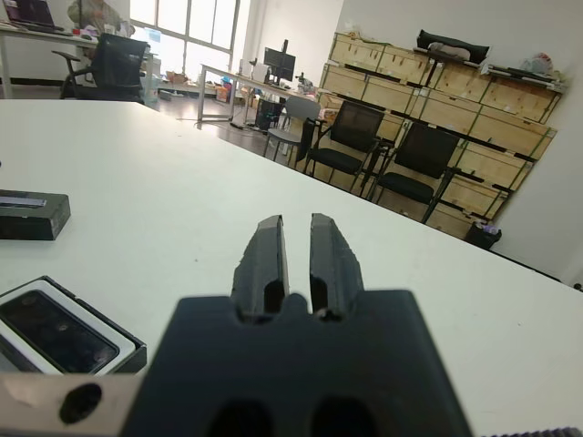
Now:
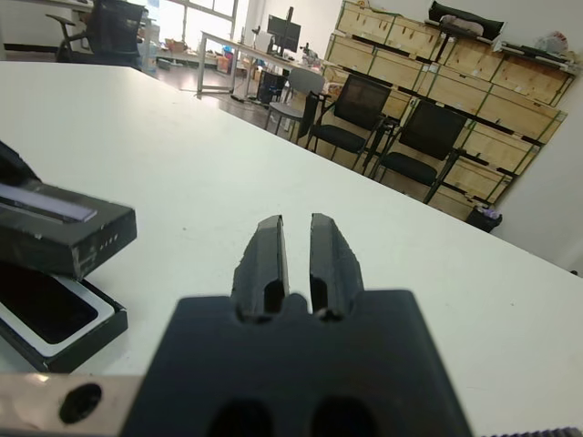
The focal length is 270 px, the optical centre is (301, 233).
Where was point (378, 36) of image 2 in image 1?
[369, 65]
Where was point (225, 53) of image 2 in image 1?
[224, 83]
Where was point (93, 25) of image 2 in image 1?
[97, 61]
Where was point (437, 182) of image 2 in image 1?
[435, 200]
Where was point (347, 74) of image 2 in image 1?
[341, 100]
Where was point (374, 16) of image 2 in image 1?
[365, 46]
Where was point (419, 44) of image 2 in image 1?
[409, 70]
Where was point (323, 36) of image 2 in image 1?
[317, 66]
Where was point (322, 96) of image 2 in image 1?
[318, 122]
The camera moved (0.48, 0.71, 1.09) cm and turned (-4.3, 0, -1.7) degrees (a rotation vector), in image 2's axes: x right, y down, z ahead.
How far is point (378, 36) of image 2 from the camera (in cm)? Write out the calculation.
Same point in image 1: (369, 65)
Lens distortion: small
Without the rotation = (369, 65) rotated by (4.3, 0, 1.7) degrees = (378, 38)
Parallax in y = 38 − 36 = 2 px, too small to triangulate
Estimated depth ≈ 255.6 cm
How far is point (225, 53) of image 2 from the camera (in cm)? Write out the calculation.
Same point in image 1: (224, 83)
Lens distortion: small
Without the rotation = (224, 83) rotated by (4.3, 0, 1.7) degrees = (225, 53)
Parallax in x = 225 − 225 = 0 px, too small to triangulate
Estimated depth ≈ 390.4 cm
